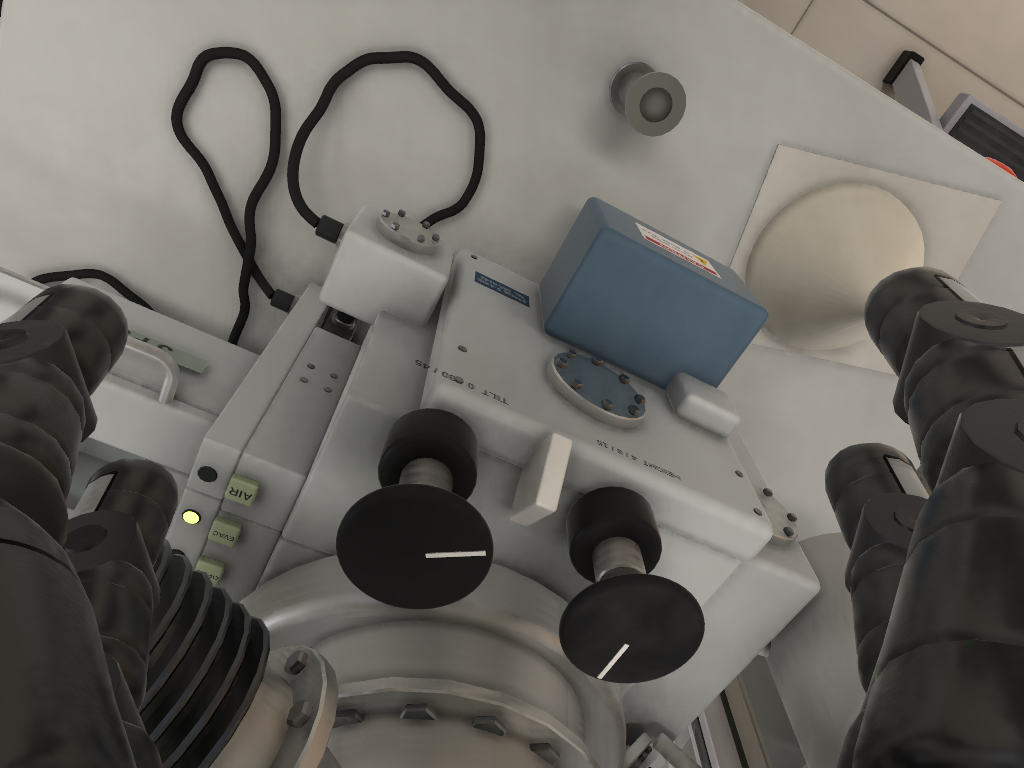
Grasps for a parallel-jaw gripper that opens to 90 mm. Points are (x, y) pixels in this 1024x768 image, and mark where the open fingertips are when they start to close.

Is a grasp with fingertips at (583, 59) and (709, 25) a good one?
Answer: No

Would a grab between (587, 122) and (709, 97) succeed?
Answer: Yes

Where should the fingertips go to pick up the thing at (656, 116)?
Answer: [[620, 138], [674, 57]]

